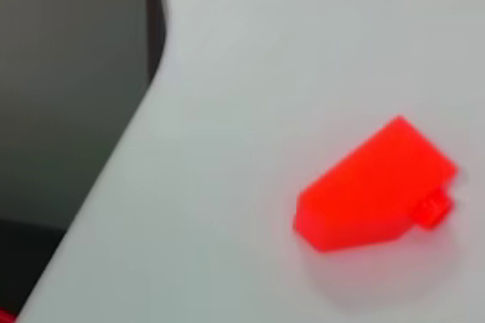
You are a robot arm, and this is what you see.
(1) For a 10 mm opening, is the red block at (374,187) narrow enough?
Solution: No
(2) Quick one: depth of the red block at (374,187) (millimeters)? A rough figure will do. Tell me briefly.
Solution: Roughly 242 mm.
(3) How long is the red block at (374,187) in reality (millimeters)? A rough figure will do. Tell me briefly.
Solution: Around 35 mm long.
